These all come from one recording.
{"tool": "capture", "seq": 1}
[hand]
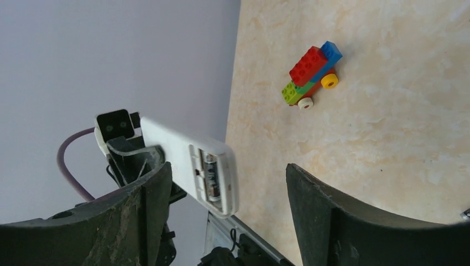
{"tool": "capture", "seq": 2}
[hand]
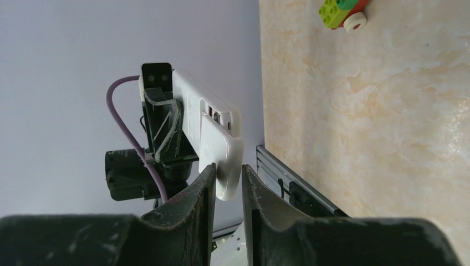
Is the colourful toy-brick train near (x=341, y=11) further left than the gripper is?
no
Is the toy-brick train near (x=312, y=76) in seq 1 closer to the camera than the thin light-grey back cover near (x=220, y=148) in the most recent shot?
no
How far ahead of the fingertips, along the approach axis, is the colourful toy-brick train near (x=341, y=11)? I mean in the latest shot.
24.4 cm
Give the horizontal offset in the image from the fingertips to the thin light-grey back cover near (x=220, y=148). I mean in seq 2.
left: 0.5 cm
